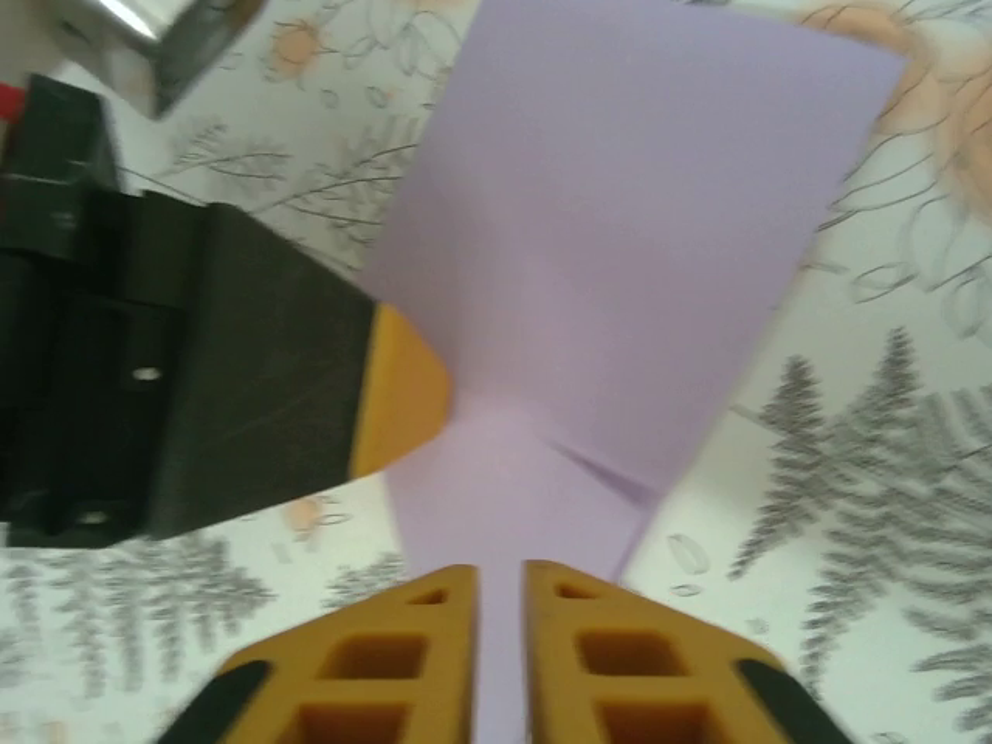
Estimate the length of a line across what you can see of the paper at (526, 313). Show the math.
Physical size: about 9.7 cm
Endpoints: (381, 235), (717, 416)
Size in pixels = sqrt((717 - 381)^2 + (416 - 235)^2) = 382 px
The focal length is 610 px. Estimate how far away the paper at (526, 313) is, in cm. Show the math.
Depth = focal length * physical size / size in pixels = 610 * 9.7 / 382 = 15.5 cm
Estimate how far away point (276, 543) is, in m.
0.180
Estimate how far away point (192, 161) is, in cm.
19.1
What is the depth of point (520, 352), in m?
0.151
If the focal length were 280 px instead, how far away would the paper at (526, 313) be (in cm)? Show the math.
Depth = focal length * physical size / size in pixels = 280 * 9.7 / 382 = 7.1 cm
